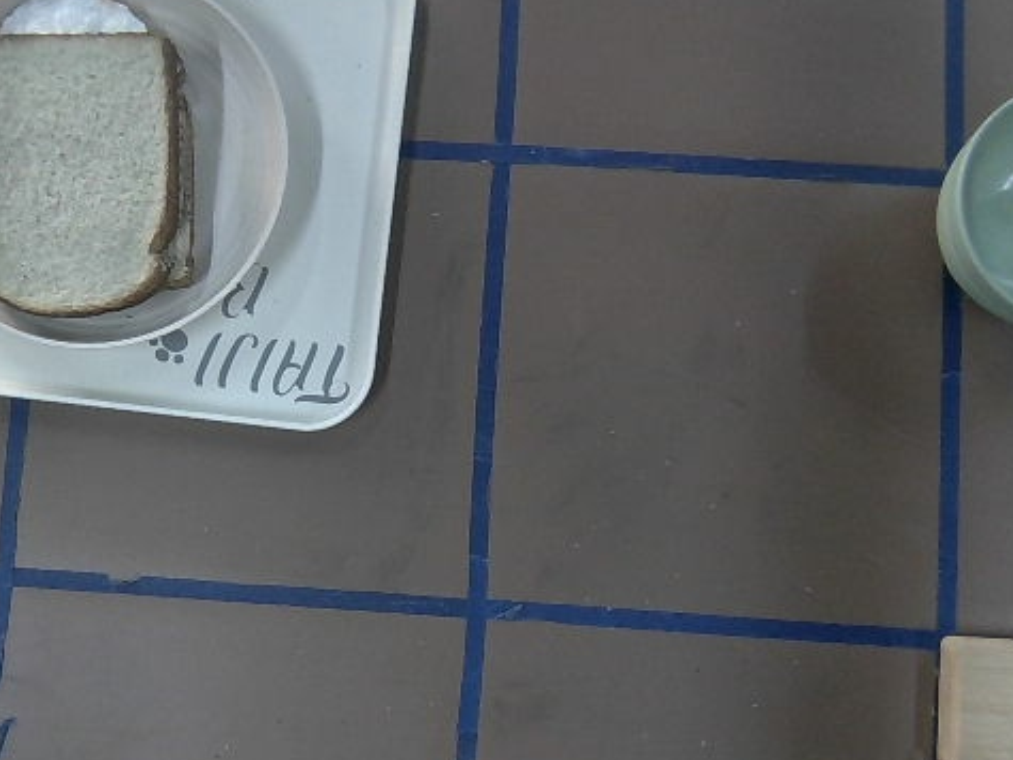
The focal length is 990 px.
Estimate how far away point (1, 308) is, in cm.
51.9
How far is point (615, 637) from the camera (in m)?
0.501
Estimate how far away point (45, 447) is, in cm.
51.7
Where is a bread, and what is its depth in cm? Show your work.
Position in the image: (75, 129)
Endpoints: (63, 34), (94, 312)
Apparent size = √((94 - 63)² + (312 - 34)²) = 280 px
Actual size ≈ 13.6 cm
Depth = focal length · actual size / apparent size = 990 · 13.6 / 280 = 48.1 cm
